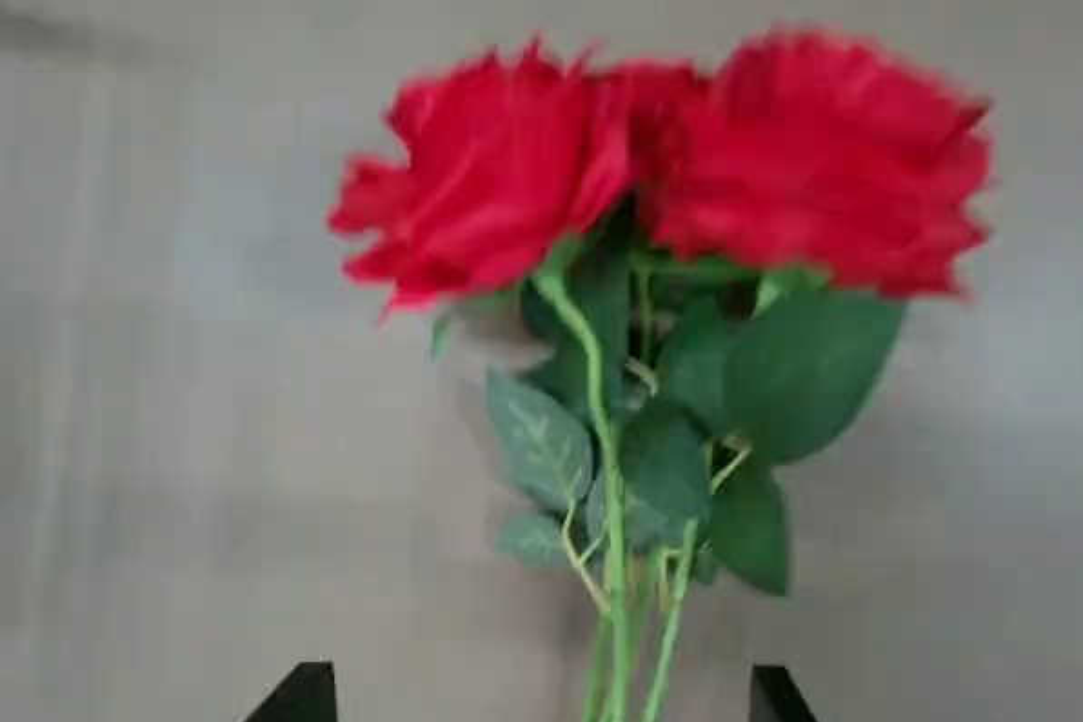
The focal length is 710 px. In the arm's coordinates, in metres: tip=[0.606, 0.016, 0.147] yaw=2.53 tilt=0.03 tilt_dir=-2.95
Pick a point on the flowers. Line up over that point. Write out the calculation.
Flowers: pixel (636, 182)
Going straight down, the gripper lands at: (560, 552)
Offset right in the image ≈ 0.024 m
Offset up in the image ≈ 0.119 m
Image right, in the arm's axes = (cos(yaw), sin(yaw)) = (cos(2.53), sin(2.53)) = (-0.819, 0.574)
Image up, in the arm's axes = (-sin(yaw), cos(yaw)) = (-0.574, -0.819)
Move = offset right × image right + offset up × image up = 0.024 × (-0.819, 0.574) + 0.119 × (-0.574, -0.819) = (-0.088, -0.084) m
Goal = tip + move = (0.606, 0.016) + (-0.088, -0.084) = (0.518, -0.068) m
Distance to move = √((-0.088)² + (-0.084)²) = 0.122 m
Lined up to begin with (within 0.02 m)? 0.122 ≥ 0.02, so no
